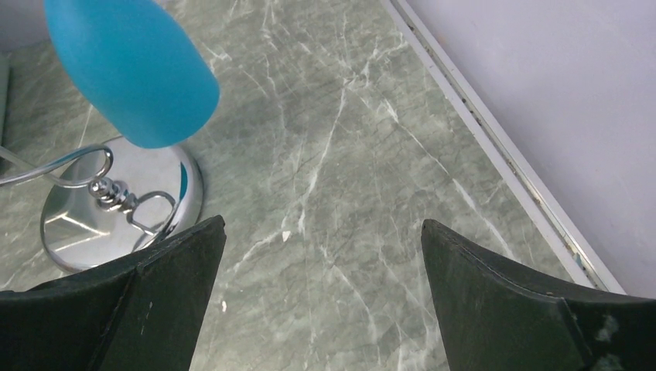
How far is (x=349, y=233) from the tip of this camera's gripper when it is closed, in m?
0.140

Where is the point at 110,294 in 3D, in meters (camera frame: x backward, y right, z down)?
(-0.076, -0.051, 0.025)

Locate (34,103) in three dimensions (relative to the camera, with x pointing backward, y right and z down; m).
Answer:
(-0.397, -0.358, -0.097)

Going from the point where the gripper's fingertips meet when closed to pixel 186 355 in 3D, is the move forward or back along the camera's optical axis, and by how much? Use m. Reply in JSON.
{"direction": "back", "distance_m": 0.036}

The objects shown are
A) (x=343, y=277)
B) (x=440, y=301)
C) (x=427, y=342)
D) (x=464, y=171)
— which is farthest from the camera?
(x=464, y=171)

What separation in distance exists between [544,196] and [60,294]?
333 mm

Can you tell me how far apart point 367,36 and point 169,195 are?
0.276 m

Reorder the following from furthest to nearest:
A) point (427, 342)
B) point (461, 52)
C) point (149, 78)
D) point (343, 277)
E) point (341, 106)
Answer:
point (461, 52), point (341, 106), point (343, 277), point (427, 342), point (149, 78)

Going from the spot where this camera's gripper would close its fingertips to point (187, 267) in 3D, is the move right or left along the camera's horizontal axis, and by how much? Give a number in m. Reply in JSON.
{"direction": "left", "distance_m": 0.044}

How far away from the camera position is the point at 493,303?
0.081m

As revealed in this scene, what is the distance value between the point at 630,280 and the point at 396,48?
0.304 m

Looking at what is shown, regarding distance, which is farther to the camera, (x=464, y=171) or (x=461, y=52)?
(x=461, y=52)

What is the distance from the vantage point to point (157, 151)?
1.057ft

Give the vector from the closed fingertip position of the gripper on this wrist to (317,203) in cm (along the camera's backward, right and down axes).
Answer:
(-15.2, -0.9, -0.1)

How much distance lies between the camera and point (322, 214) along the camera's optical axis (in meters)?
0.296

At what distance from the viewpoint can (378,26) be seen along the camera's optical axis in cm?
39.7

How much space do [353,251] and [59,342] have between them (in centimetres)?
22.8

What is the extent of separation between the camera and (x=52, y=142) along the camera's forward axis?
0.367 meters

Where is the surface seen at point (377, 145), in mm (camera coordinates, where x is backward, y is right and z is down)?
(-322, 41, -37)

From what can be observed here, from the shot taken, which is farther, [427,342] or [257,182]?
[257,182]

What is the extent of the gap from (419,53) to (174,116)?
0.267 meters

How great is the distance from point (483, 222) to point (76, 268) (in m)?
0.350

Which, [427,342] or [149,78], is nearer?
[149,78]

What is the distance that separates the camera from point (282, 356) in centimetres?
24.8

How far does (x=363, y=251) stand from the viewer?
27.7cm

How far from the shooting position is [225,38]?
41.5 cm

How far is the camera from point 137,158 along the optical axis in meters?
0.323
